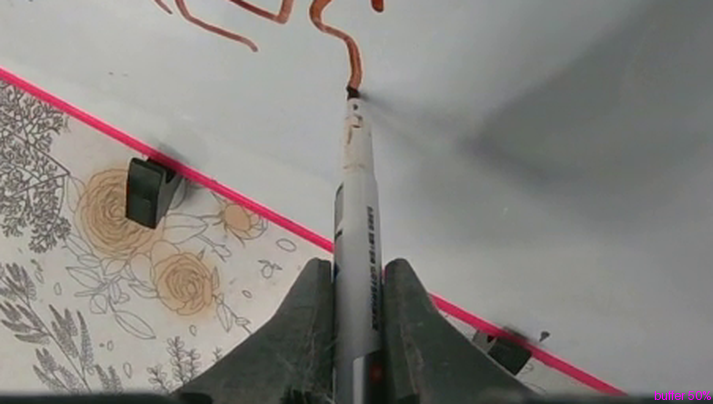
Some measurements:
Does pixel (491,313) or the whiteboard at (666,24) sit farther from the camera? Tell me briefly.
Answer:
Pixel (491,313), by depth.
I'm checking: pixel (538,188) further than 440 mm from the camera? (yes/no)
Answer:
no
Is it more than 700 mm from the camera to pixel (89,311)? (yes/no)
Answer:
no
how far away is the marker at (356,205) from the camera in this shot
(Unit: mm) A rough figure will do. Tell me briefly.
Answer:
151 mm from the camera.
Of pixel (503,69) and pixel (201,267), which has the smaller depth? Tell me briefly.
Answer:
Pixel (503,69) is closest.
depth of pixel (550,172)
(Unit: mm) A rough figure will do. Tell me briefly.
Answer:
That's 195 mm.
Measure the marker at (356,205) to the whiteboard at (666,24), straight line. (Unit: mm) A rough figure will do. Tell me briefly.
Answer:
Roughly 79 mm.
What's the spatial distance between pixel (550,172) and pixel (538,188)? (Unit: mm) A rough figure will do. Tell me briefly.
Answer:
8 mm or so.
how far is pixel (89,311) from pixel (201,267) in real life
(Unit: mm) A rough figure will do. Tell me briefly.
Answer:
roughly 58 mm
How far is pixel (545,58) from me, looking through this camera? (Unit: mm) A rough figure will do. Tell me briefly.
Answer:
It's about 167 mm away.
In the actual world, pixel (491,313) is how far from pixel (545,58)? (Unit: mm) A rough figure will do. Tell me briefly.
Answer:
It comes to 107 mm.
